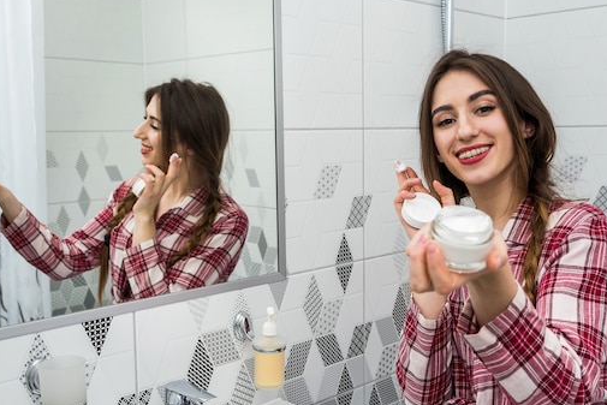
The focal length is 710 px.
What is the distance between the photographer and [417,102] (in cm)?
188

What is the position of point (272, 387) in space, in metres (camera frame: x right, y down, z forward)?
(-0.06, 0.38, 1.46)

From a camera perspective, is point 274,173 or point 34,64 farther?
point 274,173

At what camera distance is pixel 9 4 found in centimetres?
114

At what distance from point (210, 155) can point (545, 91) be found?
3.63 ft

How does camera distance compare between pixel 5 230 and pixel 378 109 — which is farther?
pixel 378 109

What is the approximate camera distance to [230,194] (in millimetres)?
1498

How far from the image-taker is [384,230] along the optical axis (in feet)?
5.98

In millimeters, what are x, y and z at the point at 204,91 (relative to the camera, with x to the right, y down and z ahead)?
(-196, -220, 1424)

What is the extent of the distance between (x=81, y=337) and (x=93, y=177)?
28cm

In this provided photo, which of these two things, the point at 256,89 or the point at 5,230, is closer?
the point at 5,230

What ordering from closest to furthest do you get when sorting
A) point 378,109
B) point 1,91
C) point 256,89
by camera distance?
point 1,91 → point 256,89 → point 378,109

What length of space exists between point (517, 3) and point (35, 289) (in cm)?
160

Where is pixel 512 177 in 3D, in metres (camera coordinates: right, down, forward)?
(0.40, -0.05, 1.34)

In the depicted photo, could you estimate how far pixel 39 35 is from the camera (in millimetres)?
1179

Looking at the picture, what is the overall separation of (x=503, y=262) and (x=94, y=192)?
0.76 m

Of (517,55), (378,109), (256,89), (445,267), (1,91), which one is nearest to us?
(445,267)

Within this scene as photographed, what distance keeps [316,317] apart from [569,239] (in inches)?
27.0

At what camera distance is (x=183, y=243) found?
56.4 inches

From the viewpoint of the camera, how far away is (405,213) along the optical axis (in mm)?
1279

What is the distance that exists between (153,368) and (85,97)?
52cm

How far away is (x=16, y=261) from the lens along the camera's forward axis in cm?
117

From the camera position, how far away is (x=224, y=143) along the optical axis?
148 cm
